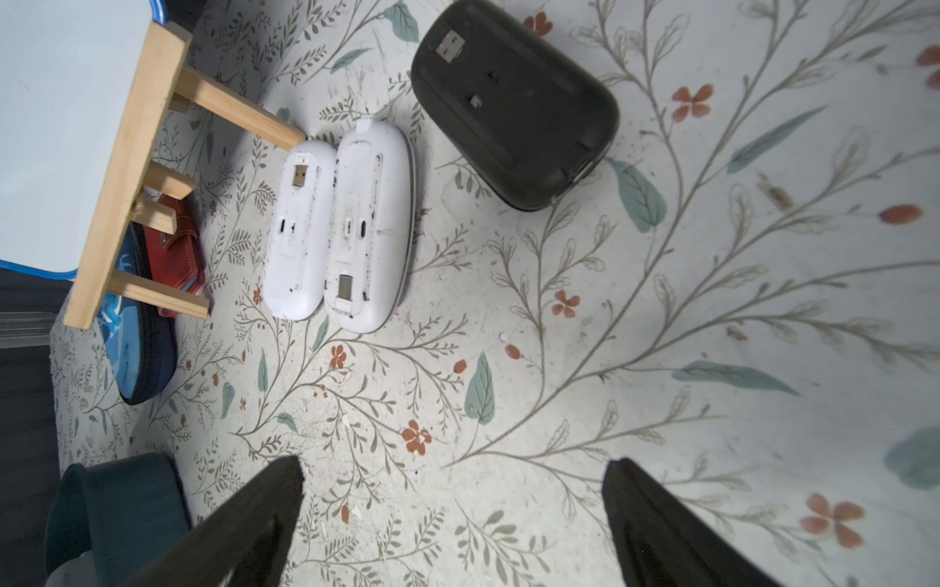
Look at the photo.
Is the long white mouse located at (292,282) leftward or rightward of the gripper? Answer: Looks like left.
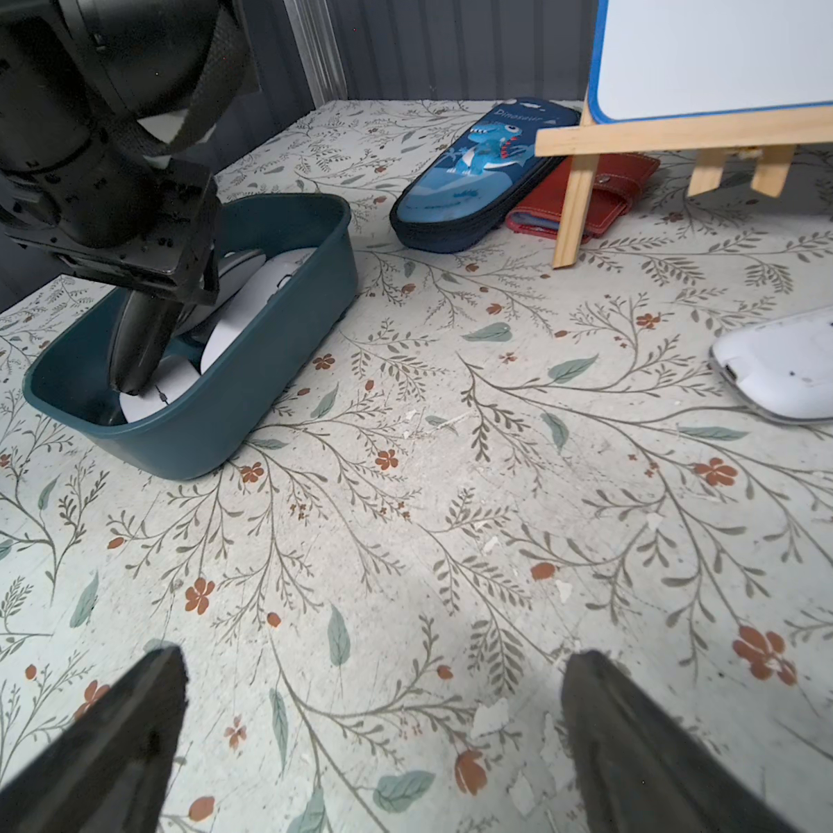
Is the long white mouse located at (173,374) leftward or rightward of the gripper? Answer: Looks like left.
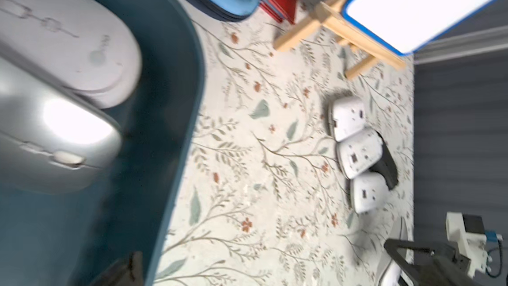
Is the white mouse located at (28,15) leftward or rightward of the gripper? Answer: Looks like left.
